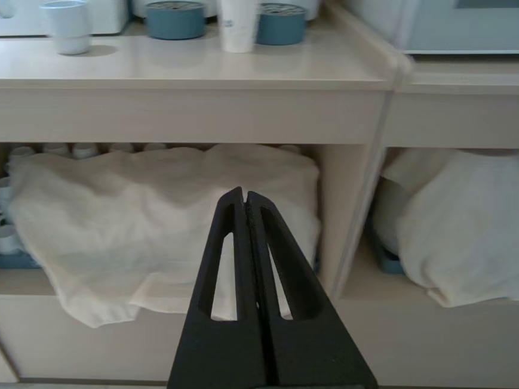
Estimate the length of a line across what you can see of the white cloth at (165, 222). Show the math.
True size ~ 38.1 cm
Endpoints: (162, 150), (170, 312)
Size in pixels = sqrt((170 - 162)**2 + (312 - 150)**2) = 162 px
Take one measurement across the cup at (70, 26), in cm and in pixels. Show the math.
True size ~ 7.3 cm
Endpoints: (47, 31), (91, 23)
Size in pixels = sqrt((91 - 47)**2 + (31 - 23)**2) = 45 px
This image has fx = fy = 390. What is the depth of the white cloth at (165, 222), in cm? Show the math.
Depth = focal length * true size / size in pixels = 390 * 38.1 / 162 = 91.7 cm
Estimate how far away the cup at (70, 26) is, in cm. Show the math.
Depth = focal length * true size / size in pixels = 390 * 7.3 / 45 = 63.3 cm
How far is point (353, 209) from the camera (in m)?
0.709
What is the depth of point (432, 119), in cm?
59.0
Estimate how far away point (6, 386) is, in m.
1.121
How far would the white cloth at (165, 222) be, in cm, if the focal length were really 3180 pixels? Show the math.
Depth = focal length * true size / size in pixels = 3180 * 38.1 / 162 = 747.9 cm
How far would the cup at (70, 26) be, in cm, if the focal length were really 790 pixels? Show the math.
Depth = focal length * true size / size in pixels = 790 * 7.3 / 45 = 128.2 cm
